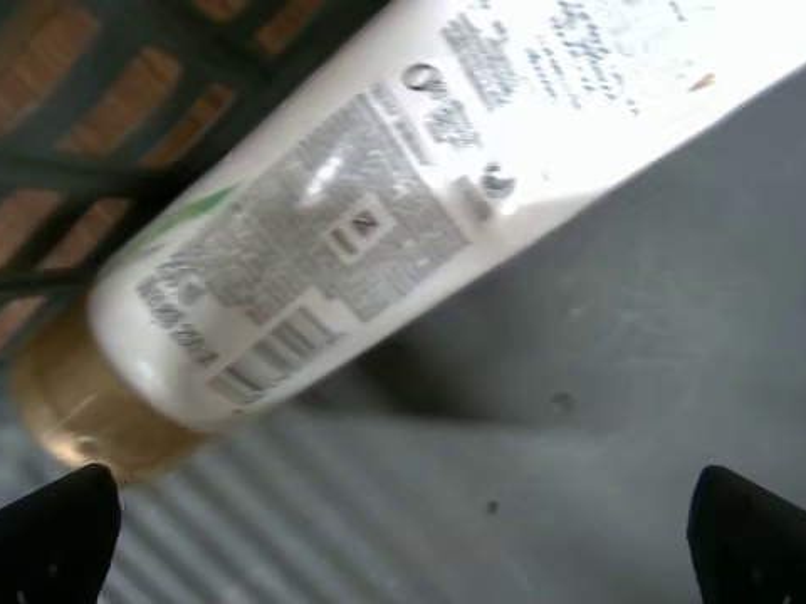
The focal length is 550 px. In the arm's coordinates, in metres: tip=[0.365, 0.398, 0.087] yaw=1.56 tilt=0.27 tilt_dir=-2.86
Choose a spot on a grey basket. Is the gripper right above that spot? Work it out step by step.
Grey basket: at (729, 302)
Where the gripper would land: (410, 377)
Offset right in the image ≈ 0.085 m
Offset up in the image ≈ 0.024 m
Image right, in the arm's axes = (cos(yaw), sin(yaw)) = (cos(1.56), sin(1.56)) = (0.011, 1.000)
Image up, in the arm's axes = (-sin(yaw), cos(yaw)) = (-1.000, 0.011)
Move = offset right · image right + offset up · image up = 0.085 · (0.011, 1.000) + 0.024 · (-1.000, 0.011) = (-0.023, 0.085) m
Goal = tip + move = (0.365, 0.398) + (-0.023, 0.085) = (0.342, 0.483) m
Length of the move = √((-0.023)² + 0.085²) = 0.088 m
Lined up (within 0.02 m)? 0.088 ≥ 0.02, so no
